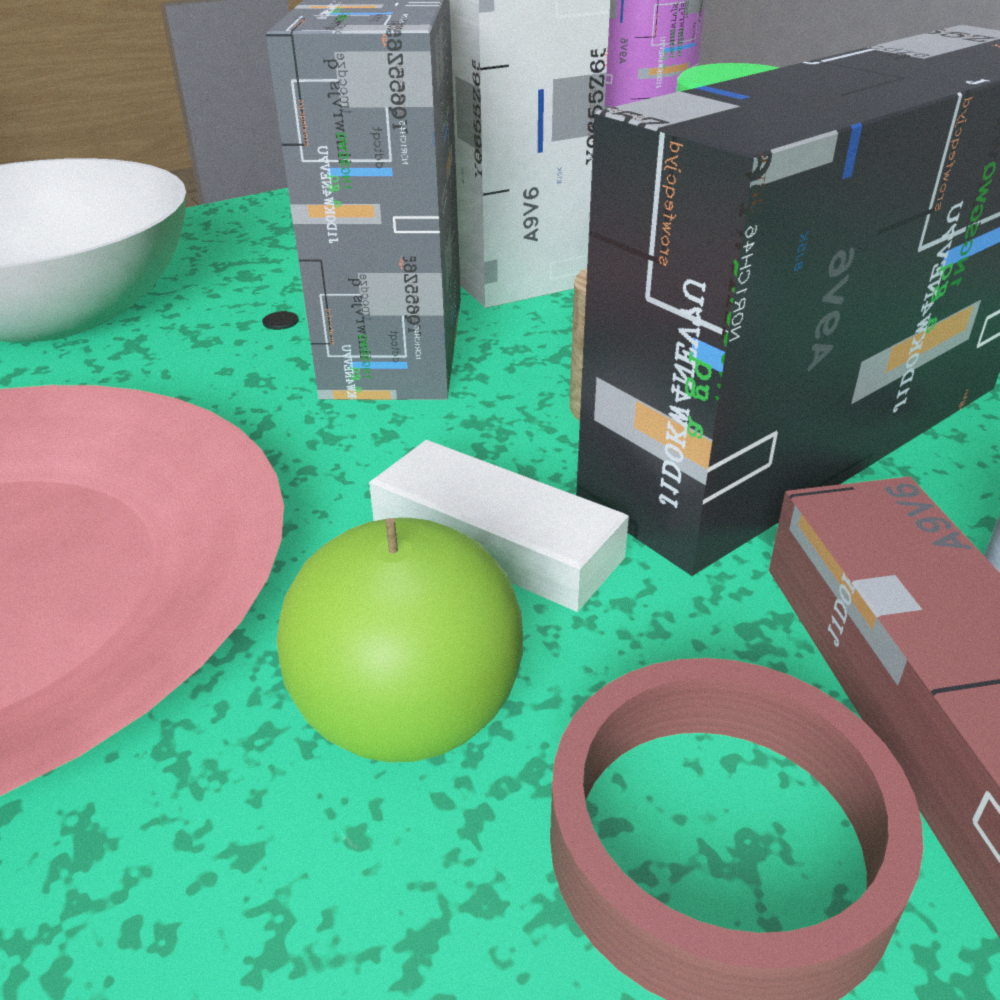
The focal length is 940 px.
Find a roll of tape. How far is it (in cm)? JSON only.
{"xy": [785, 729], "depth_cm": 27.1}
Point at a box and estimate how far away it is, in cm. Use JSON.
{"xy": [786, 283], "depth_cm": 29.0}
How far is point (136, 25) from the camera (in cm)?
337.1
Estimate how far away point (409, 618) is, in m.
0.240
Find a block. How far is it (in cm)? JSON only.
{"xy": [508, 520], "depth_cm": 33.3}
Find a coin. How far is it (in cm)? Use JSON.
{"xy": [280, 320], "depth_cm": 51.2}
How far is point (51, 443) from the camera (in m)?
0.399
